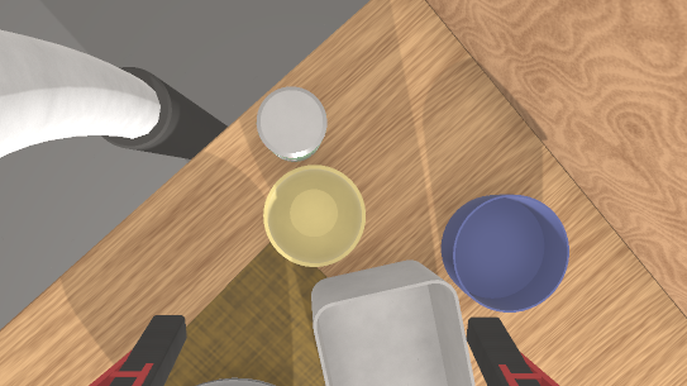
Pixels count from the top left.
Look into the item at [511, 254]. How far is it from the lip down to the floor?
1.9 in
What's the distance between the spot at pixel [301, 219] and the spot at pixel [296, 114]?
6.2 in
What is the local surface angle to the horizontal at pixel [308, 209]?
0 degrees
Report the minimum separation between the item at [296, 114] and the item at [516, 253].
7.0 in
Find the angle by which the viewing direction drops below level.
85 degrees
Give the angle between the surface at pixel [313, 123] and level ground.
0 degrees
